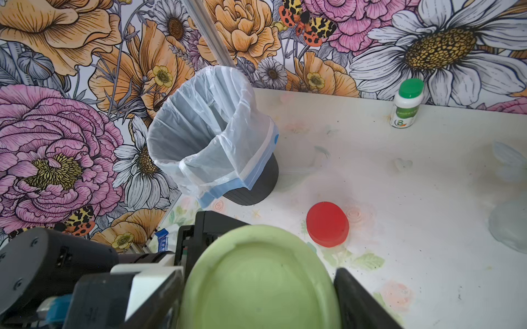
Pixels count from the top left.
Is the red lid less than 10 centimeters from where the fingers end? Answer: no
